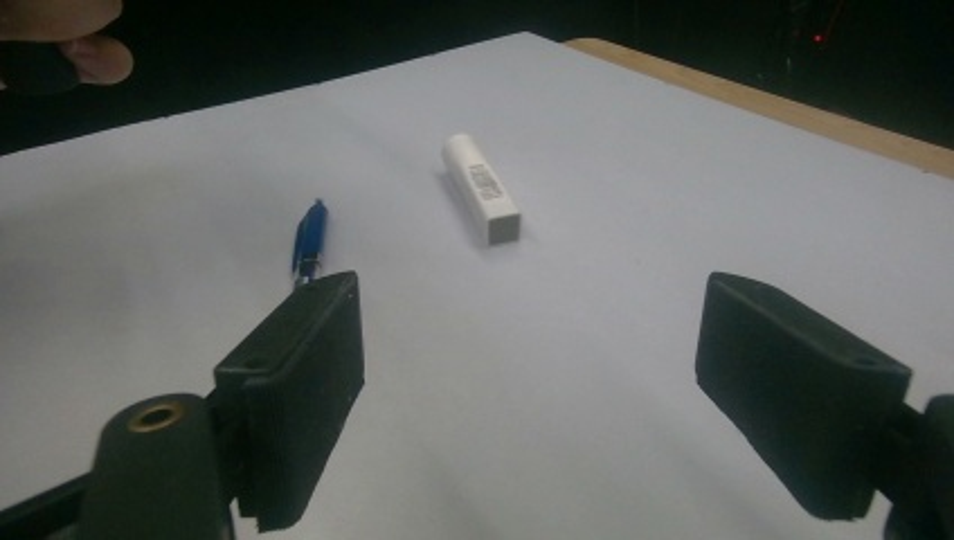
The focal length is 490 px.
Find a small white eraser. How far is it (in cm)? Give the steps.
Position in the image: (496, 212)
Endpoints: (464, 197), (499, 180)
Apparent span = √((499 − 464)² + (197 − 180)²) = 39 px
Actual span ≈ 2.1 cm
Distance = focal length × actual span ÷ apparent span = 490 × 2.1 ÷ 39 = 26.4 cm
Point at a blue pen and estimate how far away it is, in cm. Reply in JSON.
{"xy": [309, 237], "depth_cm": 25.6}
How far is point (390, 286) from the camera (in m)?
0.240
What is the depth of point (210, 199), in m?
0.303
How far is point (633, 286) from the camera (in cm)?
23.7
